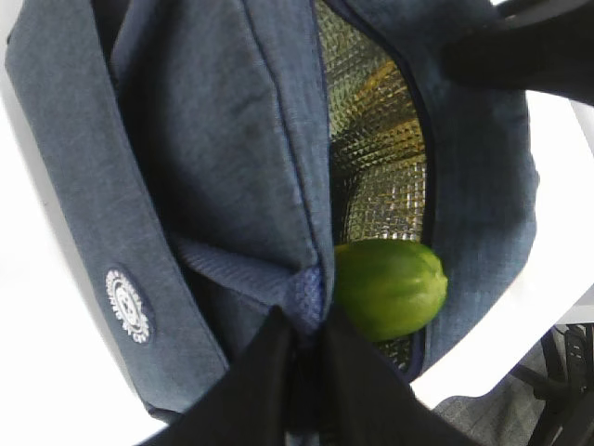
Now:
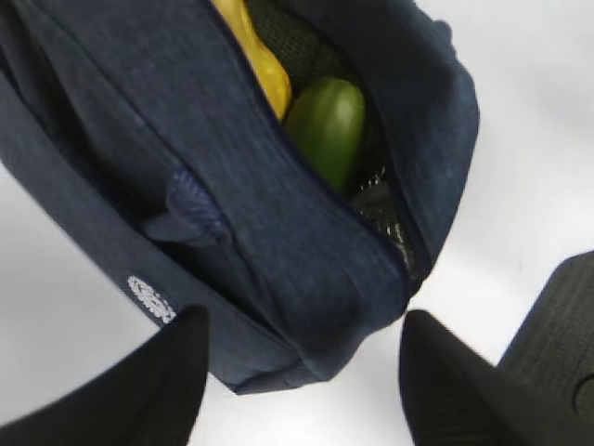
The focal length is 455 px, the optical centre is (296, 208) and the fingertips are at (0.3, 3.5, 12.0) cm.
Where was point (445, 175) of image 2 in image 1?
[473, 294]
